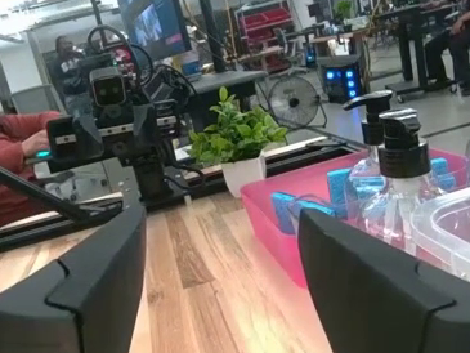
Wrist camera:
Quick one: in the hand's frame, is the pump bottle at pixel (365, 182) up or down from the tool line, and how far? It's 3.5 inches down.
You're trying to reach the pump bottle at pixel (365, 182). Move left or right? My answer: right.
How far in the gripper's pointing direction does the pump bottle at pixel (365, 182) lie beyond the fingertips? It's 8.7 inches.
